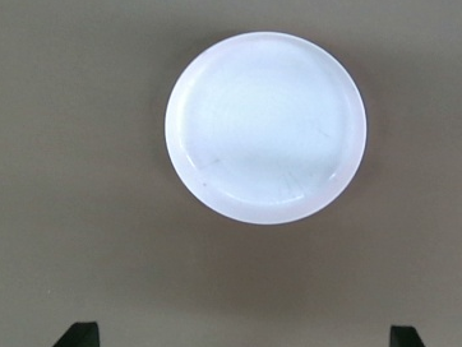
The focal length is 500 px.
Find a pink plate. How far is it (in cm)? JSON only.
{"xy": [266, 128], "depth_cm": 46.9}
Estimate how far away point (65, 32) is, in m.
0.442
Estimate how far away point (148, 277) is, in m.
0.532
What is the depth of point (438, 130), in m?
0.474
